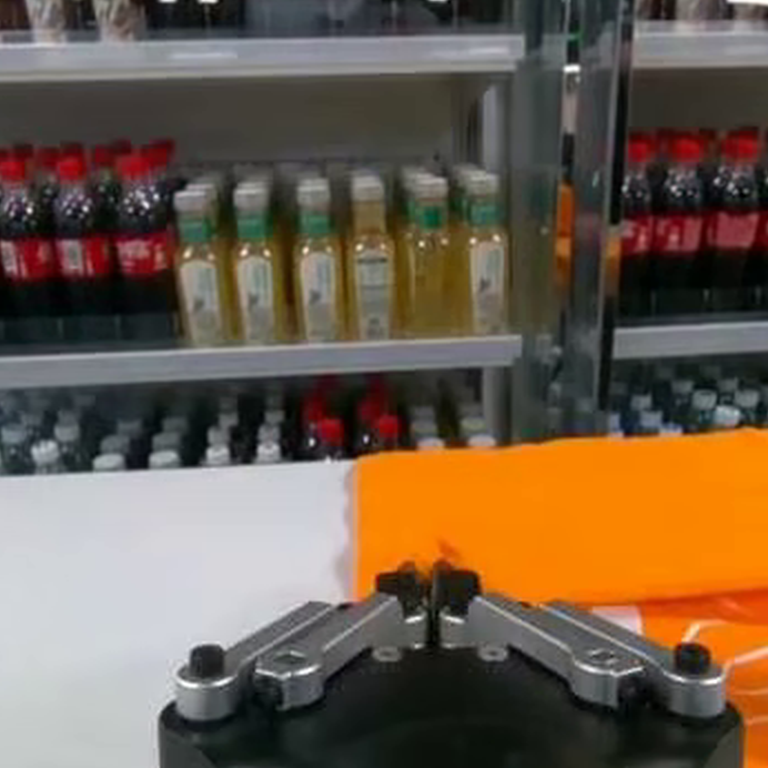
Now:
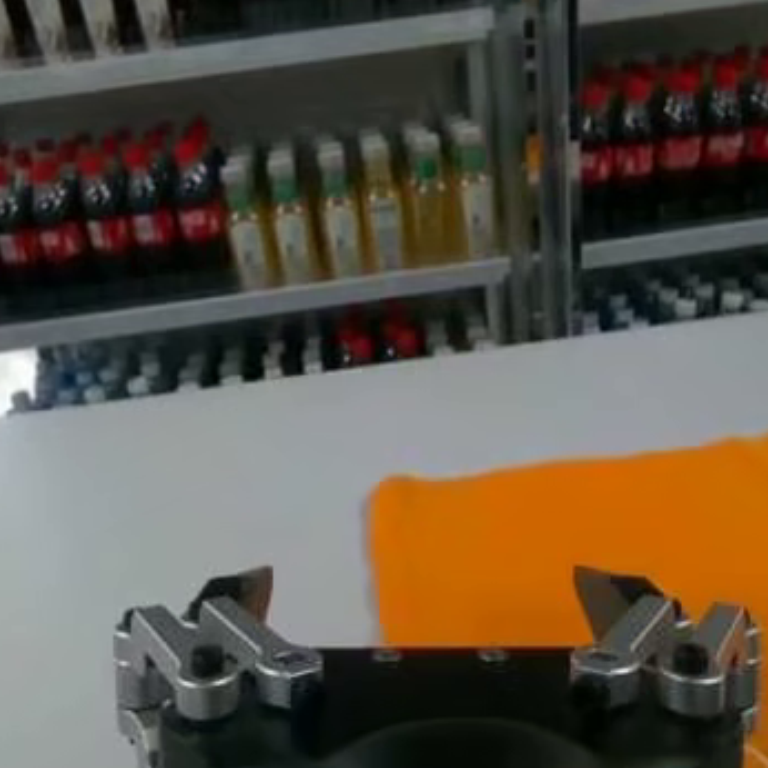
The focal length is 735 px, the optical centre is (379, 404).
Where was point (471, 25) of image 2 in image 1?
[499, 54]
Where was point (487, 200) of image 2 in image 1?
[499, 264]
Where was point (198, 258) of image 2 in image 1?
[136, 299]
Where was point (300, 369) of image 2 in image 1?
[253, 450]
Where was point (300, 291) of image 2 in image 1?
[264, 353]
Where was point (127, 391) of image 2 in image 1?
[31, 459]
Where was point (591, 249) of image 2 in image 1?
[624, 335]
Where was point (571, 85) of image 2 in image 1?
[617, 133]
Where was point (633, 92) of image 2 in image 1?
[682, 154]
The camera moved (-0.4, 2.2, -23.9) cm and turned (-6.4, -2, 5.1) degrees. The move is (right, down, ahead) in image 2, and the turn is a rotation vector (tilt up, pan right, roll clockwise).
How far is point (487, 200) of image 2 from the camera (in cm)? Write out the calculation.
Match in image 1: (499, 264)
Lens distortion: small
Without the rotation = (499, 264) rotated by (6.4, 2, -5.1) degrees = (512, 164)
Parallax in y = 164 − 200 = -36 px
Pixels from centre = 164 − 404 = -240 px
Depth = (focal length × move down − pixels from centre × move ahead) / parallax = (735 × 2.2 − (-240) × (-23.9)) / (-36) = (1617 − 5736) / (-36) = -4119 / (-36) = 114.4 cm
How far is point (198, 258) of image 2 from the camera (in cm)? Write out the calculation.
Match in image 1: (136, 299)
Lens distortion: small
Without the rotation = (136, 299) rotated by (6.4, 2, -5.1) degrees = (147, 237)
Parallax in x = 147 − 198 = -51 px
Pixels from centre = 147 − 379 = -232 px
Depth = (focal length × move right − pixels from centre × move ahead) / parallax = (735 × (-0.4) − (-232) × (-23.9)) / (-51) = (-294 − 5544.8) / (-51) = -5838.8 / (-51) = 114.5 cm
